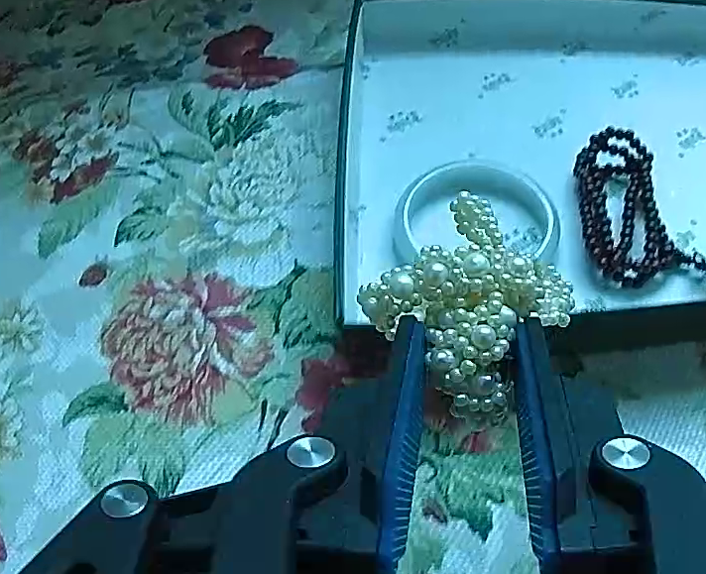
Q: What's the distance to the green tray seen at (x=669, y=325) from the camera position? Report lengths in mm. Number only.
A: 202
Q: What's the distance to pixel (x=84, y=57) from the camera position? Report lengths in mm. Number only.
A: 397
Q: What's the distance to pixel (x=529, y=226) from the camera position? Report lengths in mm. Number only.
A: 256
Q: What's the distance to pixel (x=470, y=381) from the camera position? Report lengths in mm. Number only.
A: 134
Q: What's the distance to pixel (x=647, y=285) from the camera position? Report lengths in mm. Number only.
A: 234
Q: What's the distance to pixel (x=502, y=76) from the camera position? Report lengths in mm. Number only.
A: 314
